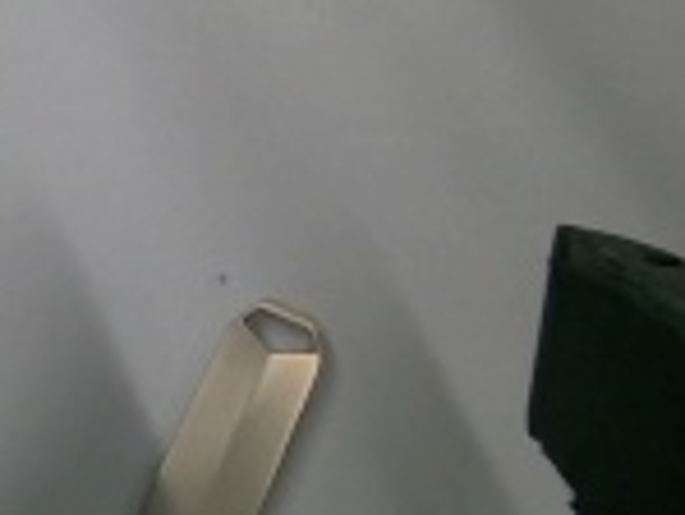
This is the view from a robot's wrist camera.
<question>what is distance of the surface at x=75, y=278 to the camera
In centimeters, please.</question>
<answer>12.4 centimeters</answer>
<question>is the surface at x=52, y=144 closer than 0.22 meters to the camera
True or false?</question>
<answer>True</answer>
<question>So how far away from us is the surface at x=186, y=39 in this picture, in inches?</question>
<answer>5.4 inches</answer>
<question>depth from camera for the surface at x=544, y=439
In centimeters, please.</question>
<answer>11.6 centimeters</answer>
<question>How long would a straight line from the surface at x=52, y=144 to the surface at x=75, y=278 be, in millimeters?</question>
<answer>19 millimeters</answer>
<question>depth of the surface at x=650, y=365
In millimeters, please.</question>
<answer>84 millimeters</answer>
